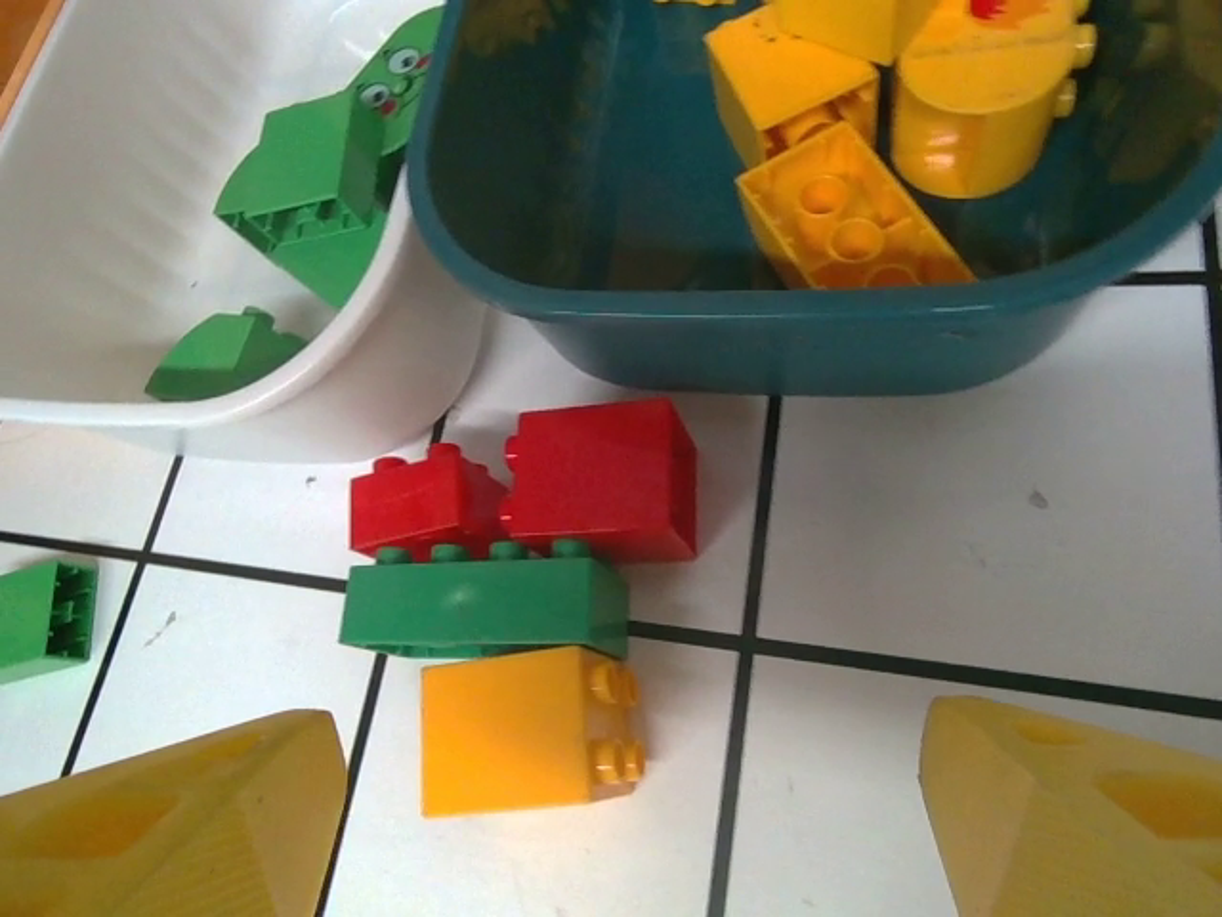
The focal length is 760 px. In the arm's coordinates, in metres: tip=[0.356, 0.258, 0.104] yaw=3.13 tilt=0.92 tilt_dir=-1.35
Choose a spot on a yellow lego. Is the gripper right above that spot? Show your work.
Yellow lego: at (526, 726)
Going straight down, the gripper lands at: (743, 768)
Error right in the image ≈ -0.040 m
Error up in the image ≈ 0.009 m
Image right, in the arm's axes = (cos(yaw), sin(yaw)) = (cos(3.13), sin(3.13)) = (-1.000, 0.012)
Image up, in the arm's axes = (-sin(yaw), cos(yaw)) = (-0.012, -1.000)
Move = error right × image right + error up × image up = -0.040 × (-1.000, 0.012) + 0.009 × (-0.012, -1.000) = (0.040, -0.009) m
Target = tip + move = (0.356, 0.258) + (0.040, -0.009) = (0.396, 0.249) m
Distance to move = √(0.040² + (-0.009)²) = 0.041 m
Lined up (within 0.02 m)? 0.041 ≥ 0.02, so no
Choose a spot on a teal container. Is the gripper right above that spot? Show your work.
Teal container: at (821, 335)
Going straight down, the gripper lands at: (743, 768)
Error right in the image ≈ 0.031 m
Error up in the image ≈ 0.073 m
Image right, in the arm's axes = (cos(yaw), sin(yaw)) = (cos(3.13), sin(3.13)) = (-1.000, 0.012)
Image up, in the arm's axes = (-sin(yaw), cos(yaw)) = (-0.012, -1.000)
Move = error right × image right + error up × image up = 0.031 × (-1.000, 0.012) + 0.073 × (-0.012, -1.000) = (-0.032, -0.073) m
Target = tip + move = (0.356, 0.258) + (-0.032, -0.073) = (0.324, 0.185) m
Distance to move = √((-0.032)² + (-0.073)²) = 0.080 m
Lined up (within 0.02 m)? 0.080 ≥ 0.02, so no
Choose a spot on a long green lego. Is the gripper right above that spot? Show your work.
Long green lego: at (487, 602)
Going straight down, the gripper lands at: (743, 768)
Error right in the image ≈ -0.049 m
Error up in the image ≈ 0.035 m
Image right, in the arm's axes = (cos(yaw), sin(yaw)) = (cos(3.13), sin(3.13)) = (-1.000, 0.012)
Image up, in the arm's axes = (-sin(yaw), cos(yaw)) = (-0.012, -1.000)
Move = error right × image right + error up × image up = -0.049 × (-1.000, 0.012) + 0.035 × (-0.012, -1.000) = (0.049, -0.036) m
Target = tip + move = (0.356, 0.258) + (0.049, -0.036) = (0.405, 0.222) m
Distance to move = √(0.049² + (-0.036)²) = 0.061 m
Lined up (within 0.02 m)? 0.061 ≥ 0.02, so no
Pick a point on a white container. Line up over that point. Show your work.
White container: at (287, 411)
Going straight down, the gripper lands at: (743, 768)
Error right in the image ≈ -0.093 m
Error up in the image ≈ 0.081 m
Image right, in the arm's axes = (cos(yaw), sin(yaw)) = (cos(3.13), sin(3.13)) = (-1.000, 0.012)
Image up, in the arm's axes = (-sin(yaw), cos(yaw)) = (-0.012, -1.000)
Move = error right × image right + error up × image up = -0.093 × (-1.000, 0.012) + 0.081 × (-0.012, -1.000) = (0.092, -0.082) m
Target = tip + move = (0.356, 0.258) + (0.092, -0.082) = (0.448, 0.176) m
Distance to move = √(0.092² + (-0.082)²) = 0.123 m
Lined up before moving (within 0.02 m)? 0.123 ≥ 0.02, so no
